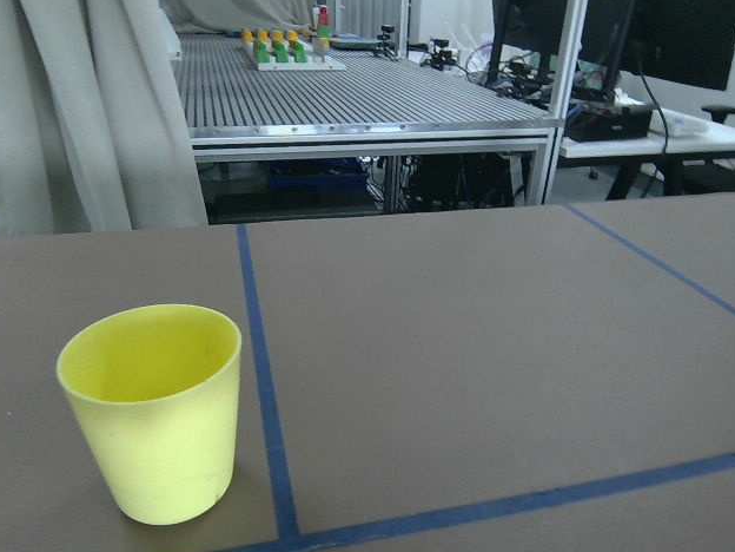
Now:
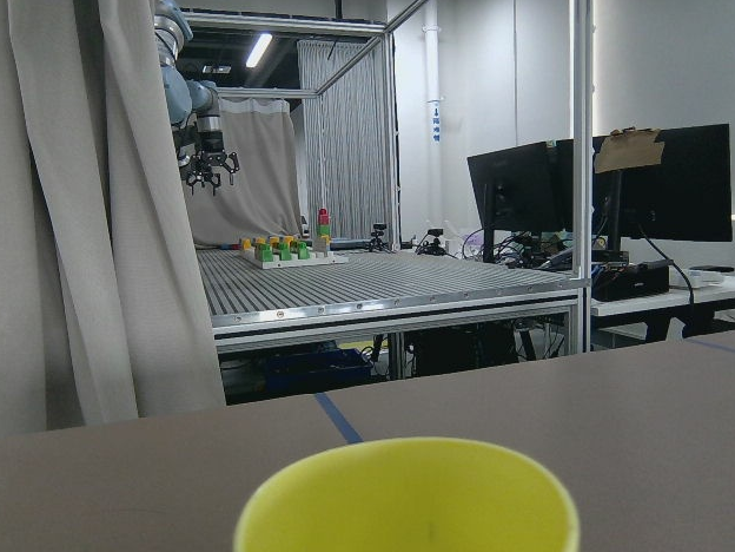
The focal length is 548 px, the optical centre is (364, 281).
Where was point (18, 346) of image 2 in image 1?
[18, 144]
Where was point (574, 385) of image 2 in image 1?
[438, 238]
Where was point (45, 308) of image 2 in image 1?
[38, 110]
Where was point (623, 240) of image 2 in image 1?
[623, 74]
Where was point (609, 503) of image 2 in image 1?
[387, 330]
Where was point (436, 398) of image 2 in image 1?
[327, 239]
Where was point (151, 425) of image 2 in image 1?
[109, 239]
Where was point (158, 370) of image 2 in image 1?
[143, 175]
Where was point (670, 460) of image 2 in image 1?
[453, 306]
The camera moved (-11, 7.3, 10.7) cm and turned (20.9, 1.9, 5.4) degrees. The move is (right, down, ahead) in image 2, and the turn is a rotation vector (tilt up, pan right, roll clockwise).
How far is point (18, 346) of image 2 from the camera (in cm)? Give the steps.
Same point in image 1: (18, 144)
Lens distortion: small
Without the rotation = (18, 144) rotated by (-20.9, -1.9, -5.4) degrees = (-5, 380)
Shift in y = 380 − 346 = 34 px
Pixels from centre = 380 − 281 = 99 px
Depth = (focal length × move down − pixels from centre × move ahead) / shift = (548 × 7.3 − 99 × 10.7) / 34 = (4000.4 − 1059.3) / 34 = 2941.1 / 34 = 86.5 cm
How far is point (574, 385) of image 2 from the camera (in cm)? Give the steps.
Same point in image 1: (438, 238)
Lens distortion: small
Without the rotation = (438, 238) rotated by (-20.9, -1.9, -5.4) degrees = (427, 436)
Shift in x = 427 − 574 = -147 px
Pixels from centre = 427 − 364 = 63 px
Depth = (focal length × move right − pixels from centre × move ahead) / shift = (548 × (-11) − 63 × 10.7) / (-147) = (-6028 − 674.1) / (-147) = -6702.1 / (-147) = 45.6 cm
